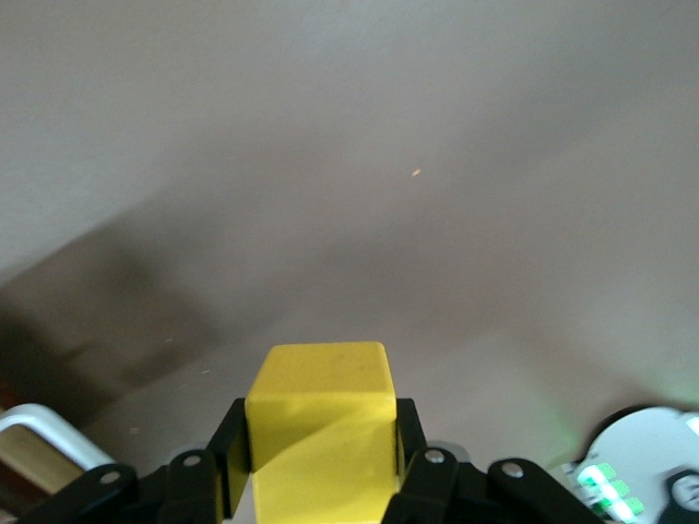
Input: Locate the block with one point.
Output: (322, 420)
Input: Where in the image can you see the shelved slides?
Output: The camera can't see the shelved slides from here.
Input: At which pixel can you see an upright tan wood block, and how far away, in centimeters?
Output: This image doesn't seem to have an upright tan wood block in it.
